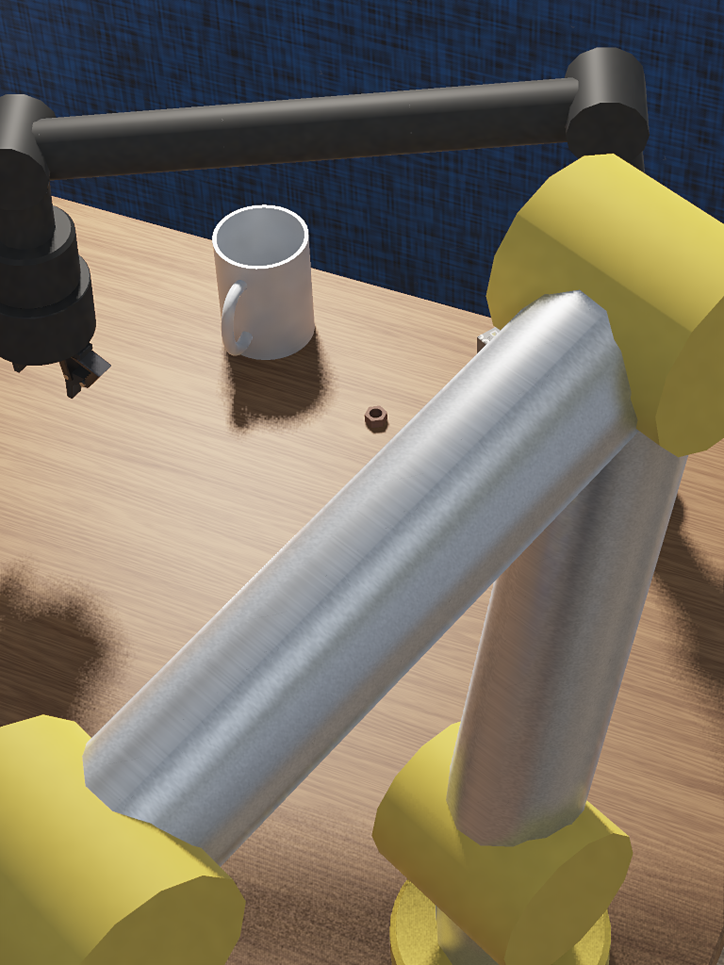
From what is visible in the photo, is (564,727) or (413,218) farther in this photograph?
(413,218)

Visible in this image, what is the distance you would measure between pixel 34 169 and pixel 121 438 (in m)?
0.354

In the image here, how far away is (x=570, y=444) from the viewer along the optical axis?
107.8 centimetres

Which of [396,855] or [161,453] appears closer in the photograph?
[396,855]

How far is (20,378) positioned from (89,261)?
0.494ft

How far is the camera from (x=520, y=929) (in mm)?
1327

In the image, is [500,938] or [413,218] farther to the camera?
[413,218]

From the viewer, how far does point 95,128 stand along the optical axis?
1.513 m

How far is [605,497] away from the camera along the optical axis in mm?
1164

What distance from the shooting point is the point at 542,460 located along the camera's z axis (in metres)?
1.072

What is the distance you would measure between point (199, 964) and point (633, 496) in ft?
1.098

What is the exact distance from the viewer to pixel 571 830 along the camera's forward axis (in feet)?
4.367

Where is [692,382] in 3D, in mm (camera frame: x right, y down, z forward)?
(160, -49, 1091)

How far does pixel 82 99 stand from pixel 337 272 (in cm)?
33.1

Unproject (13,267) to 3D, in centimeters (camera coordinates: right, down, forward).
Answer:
(-24.4, -15.1, 157.1)

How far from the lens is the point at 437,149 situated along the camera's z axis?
4.918 feet

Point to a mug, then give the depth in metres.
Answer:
[264,294], 1.819 metres

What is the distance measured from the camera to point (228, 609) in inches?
41.42
